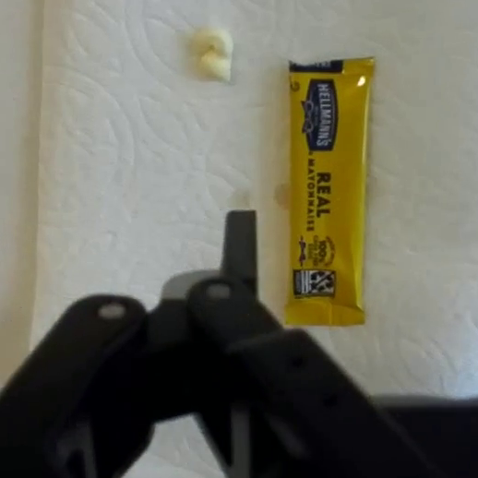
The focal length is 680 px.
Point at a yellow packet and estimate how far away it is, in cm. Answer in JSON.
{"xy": [328, 83], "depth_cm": 23.4}
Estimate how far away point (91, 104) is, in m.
0.241
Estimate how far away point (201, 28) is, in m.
0.233
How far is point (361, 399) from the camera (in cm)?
8.9
